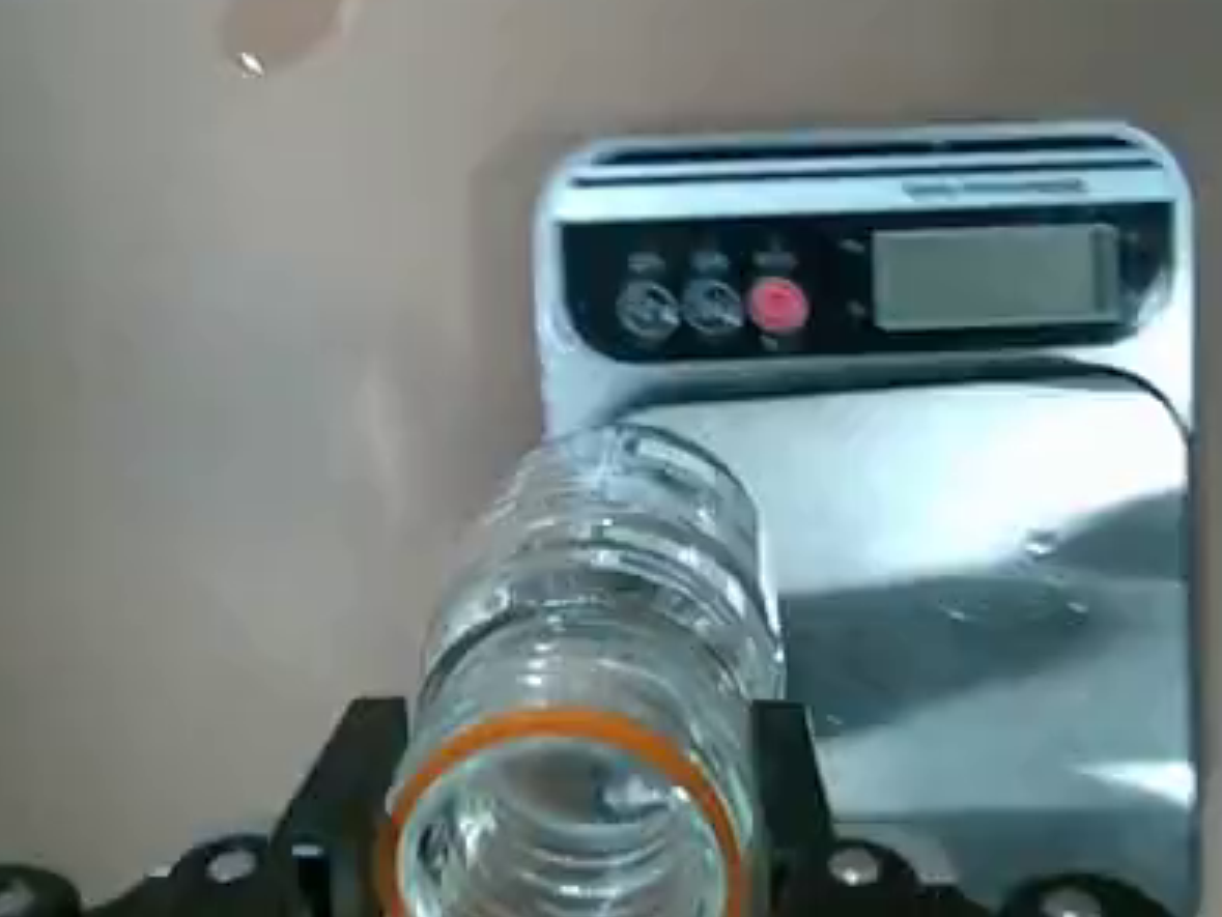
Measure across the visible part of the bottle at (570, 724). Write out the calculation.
Real size ≈ 3.9 cm
Opposite edges: (412, 706), (752, 746)
Size in pixels = √((752 − 412)² + (746 − 706)²) = 342 px
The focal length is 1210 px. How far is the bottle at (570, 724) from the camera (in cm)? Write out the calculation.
Distance = focal length × real size / size in pixels = 1210 × 3.9 / 342 = 13.8 cm
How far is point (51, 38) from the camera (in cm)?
28.1
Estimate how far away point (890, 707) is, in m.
0.278
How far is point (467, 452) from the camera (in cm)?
29.1
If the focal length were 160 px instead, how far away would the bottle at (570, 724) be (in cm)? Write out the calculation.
Distance = focal length × real size / size in pixels = 160 × 3.9 / 342 = 1.8 cm
